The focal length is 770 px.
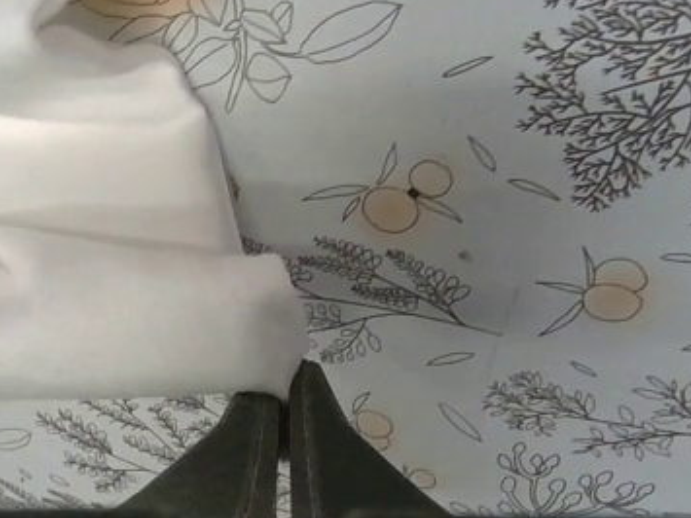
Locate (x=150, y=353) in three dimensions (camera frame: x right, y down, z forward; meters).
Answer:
(-0.040, 0.019, 0.154)

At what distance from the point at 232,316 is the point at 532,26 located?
7.6 centimetres

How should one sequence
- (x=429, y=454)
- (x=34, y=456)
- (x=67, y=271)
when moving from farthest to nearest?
(x=34, y=456) > (x=429, y=454) > (x=67, y=271)

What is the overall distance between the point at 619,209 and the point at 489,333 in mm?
39

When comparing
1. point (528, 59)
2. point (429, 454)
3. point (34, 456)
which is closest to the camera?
point (528, 59)

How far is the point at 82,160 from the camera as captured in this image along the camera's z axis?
0.526ft

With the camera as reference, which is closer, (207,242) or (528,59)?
(528,59)

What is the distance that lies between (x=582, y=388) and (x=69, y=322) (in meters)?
0.111

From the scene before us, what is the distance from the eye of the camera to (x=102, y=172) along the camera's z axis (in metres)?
0.160

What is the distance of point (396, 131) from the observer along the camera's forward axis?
0.149 metres

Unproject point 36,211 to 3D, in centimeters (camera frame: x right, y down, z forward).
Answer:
(-6.9, -1.1, 16.7)

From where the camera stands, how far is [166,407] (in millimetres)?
203

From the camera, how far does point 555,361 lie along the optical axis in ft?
0.546

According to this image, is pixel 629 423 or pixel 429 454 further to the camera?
pixel 429 454

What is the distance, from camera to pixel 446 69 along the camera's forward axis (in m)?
0.140

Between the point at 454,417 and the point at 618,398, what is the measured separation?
3.7 centimetres

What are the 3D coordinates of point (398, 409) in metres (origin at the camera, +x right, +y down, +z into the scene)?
(0.012, 0.037, 0.185)

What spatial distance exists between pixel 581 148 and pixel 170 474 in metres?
0.094

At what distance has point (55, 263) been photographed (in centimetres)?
16.0

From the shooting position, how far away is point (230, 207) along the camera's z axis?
16.3 cm

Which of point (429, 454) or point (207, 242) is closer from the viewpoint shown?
point (207, 242)

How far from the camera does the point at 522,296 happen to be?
0.527 feet
